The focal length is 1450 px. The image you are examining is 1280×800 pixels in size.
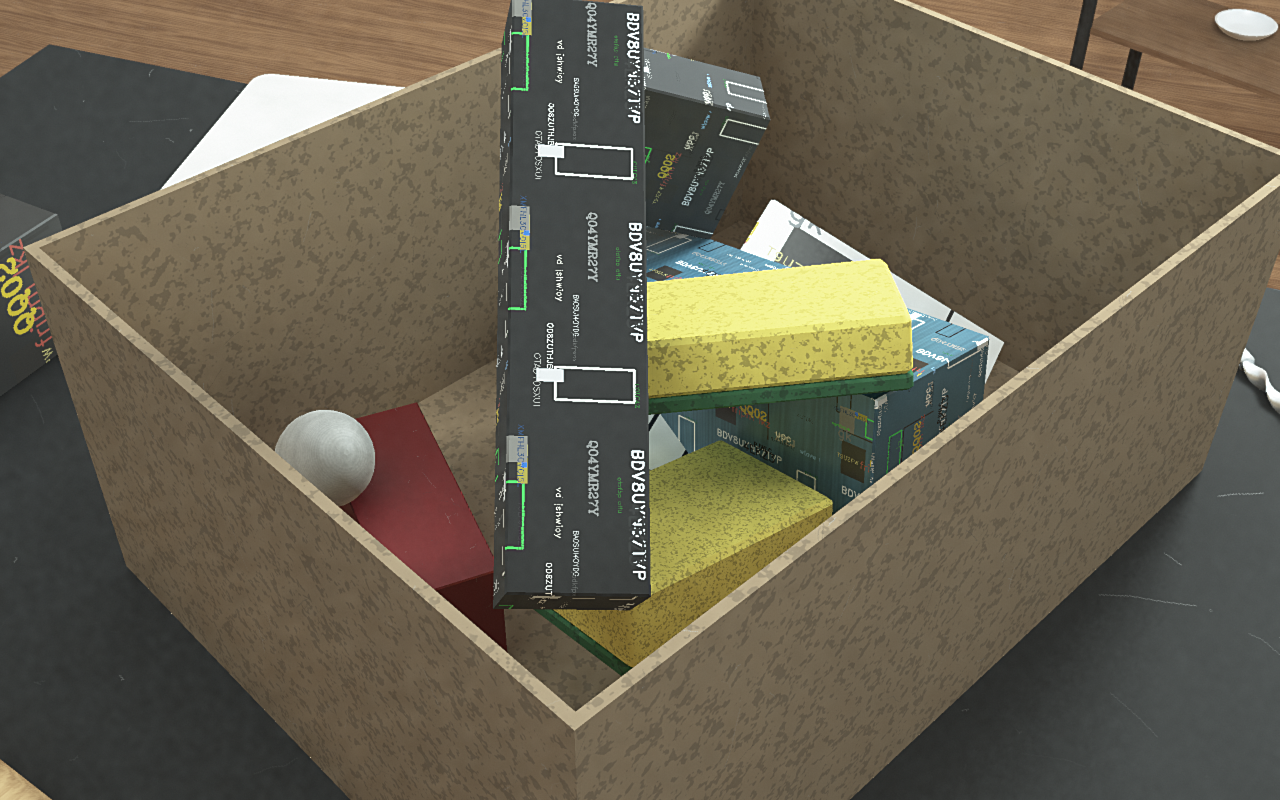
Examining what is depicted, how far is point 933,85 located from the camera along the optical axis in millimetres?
701

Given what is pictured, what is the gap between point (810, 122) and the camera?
773 millimetres

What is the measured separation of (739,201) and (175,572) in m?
0.398

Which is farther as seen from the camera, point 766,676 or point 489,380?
point 489,380

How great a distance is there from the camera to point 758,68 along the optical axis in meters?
0.783

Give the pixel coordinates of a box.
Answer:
(572, 311)

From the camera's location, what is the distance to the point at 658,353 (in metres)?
0.509

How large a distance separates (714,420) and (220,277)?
0.694 feet

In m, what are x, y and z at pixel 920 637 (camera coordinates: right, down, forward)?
(0.101, 0.086, 0.524)

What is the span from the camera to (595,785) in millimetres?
394

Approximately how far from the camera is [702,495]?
54.1cm

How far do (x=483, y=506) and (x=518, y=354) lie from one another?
21.9 centimetres

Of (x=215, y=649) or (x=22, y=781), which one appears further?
(x=215, y=649)

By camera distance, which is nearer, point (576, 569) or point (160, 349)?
point (576, 569)

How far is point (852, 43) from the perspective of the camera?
0.726 meters

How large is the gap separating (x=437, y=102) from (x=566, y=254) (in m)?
0.195

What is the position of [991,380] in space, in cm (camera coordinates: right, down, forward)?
(17.9, -1.0, 74.1)

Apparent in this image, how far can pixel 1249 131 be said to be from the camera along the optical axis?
2.274m
